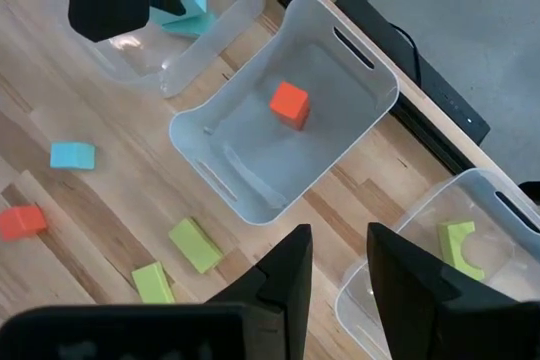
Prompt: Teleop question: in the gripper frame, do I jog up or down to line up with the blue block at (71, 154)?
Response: down

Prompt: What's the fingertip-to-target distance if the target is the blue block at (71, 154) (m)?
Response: 0.394 m

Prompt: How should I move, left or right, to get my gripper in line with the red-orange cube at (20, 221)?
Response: left

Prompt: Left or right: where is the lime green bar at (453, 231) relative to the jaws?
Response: right

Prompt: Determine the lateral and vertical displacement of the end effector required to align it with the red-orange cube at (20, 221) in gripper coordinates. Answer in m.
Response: 0.345 m to the left / 0.117 m down

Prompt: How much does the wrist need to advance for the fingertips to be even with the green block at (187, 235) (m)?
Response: 0.235 m

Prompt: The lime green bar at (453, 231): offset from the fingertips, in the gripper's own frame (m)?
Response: 0.137 m to the right / 0.114 m down / 0.205 m forward

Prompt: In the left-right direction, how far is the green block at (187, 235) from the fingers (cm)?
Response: 15.7 cm to the left

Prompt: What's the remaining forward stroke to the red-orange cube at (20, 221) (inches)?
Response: 9.0 in

